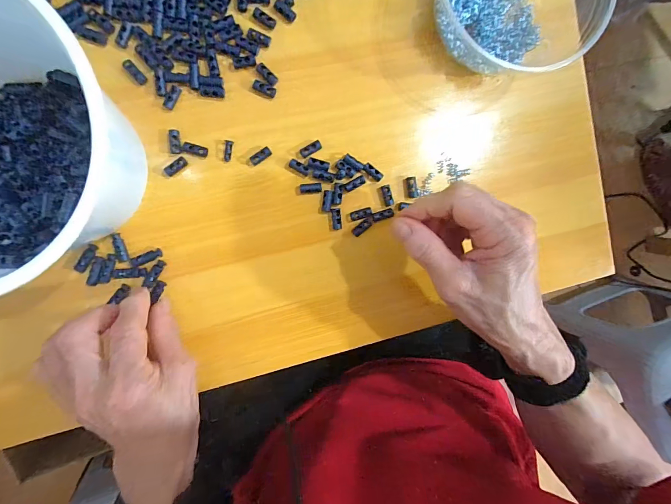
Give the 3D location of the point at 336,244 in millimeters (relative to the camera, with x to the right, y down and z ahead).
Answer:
(1, -7, 300)

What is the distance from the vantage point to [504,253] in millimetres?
204

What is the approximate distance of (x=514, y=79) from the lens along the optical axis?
306 mm

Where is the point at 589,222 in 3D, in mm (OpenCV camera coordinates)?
(259, -30, 348)

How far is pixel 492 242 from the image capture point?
207 mm

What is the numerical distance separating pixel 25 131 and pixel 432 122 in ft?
1.01

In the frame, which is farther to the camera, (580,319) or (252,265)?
(580,319)

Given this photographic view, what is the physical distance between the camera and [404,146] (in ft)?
0.99

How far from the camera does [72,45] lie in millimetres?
160

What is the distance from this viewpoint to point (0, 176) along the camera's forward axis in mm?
228

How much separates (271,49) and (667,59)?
1.06m

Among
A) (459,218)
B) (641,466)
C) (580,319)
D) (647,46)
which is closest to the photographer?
(459,218)

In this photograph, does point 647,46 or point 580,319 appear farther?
point 647,46

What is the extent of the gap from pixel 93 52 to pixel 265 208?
0.17 metres

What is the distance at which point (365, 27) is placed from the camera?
0.29 meters

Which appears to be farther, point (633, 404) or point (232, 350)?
point (633, 404)

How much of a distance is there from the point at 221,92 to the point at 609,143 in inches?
47.55

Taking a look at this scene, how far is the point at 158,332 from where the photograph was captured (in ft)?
0.84

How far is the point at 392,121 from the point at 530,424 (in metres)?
0.29

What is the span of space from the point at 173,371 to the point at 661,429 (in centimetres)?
85.2

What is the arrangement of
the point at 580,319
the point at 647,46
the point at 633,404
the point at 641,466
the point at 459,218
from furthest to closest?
1. the point at 647,46
2. the point at 580,319
3. the point at 633,404
4. the point at 641,466
5. the point at 459,218

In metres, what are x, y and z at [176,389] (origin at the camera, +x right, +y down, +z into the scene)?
(-0.112, 0.097, 0.240)

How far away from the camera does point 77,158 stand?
0.25 metres
